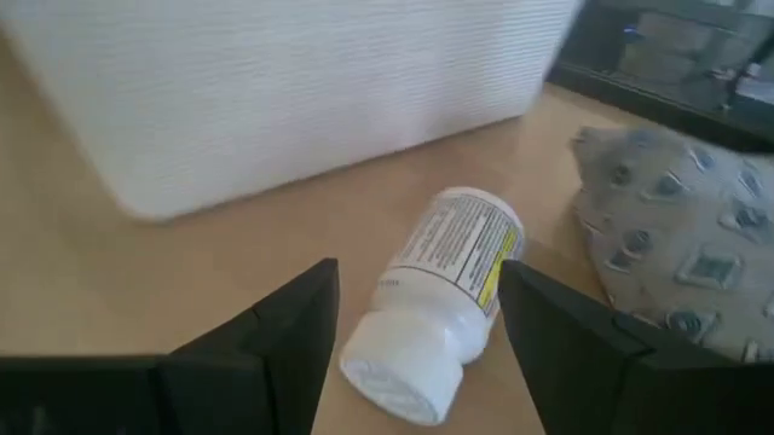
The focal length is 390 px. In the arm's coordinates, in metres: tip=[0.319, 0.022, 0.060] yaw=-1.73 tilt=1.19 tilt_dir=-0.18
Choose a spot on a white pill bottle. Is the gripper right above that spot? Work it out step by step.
White pill bottle: at (442, 290)
Where the gripper would land: (413, 339)
Offset right in the picture ≈ 0.010 m
Offset up in the picture ≈ 0.017 m
Picture right, in the arm's axes = (cos(yaw), sin(yaw)) = (cos(-1.73), sin(-1.73)) = (-0.159, -0.987)
Picture up, in the arm's axes = (-sin(yaw), cos(yaw)) = (0.987, -0.159)
Move = offset right * picture right + offset up * picture up = 0.010 * (-0.159, -0.987) + 0.017 * (0.987, -0.159) = (0.015, -0.013) m
Goal = tip + move = (0.319, 0.022) + (0.015, -0.013) = (0.334, 0.009) m
Distance to move = sqrt(0.015^2 + (-0.013)^2) = 0.01985 m
Lined up (within 0.02 m)? 0.01985 < 0.02, so yes
